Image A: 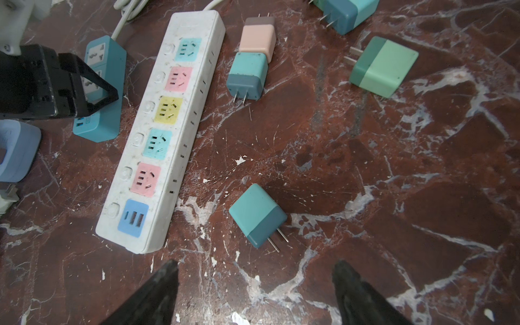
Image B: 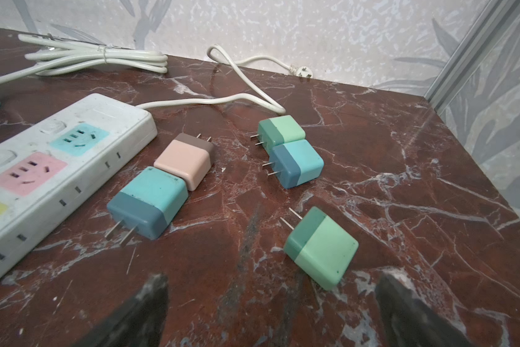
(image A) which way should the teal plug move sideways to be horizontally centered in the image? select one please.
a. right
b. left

b

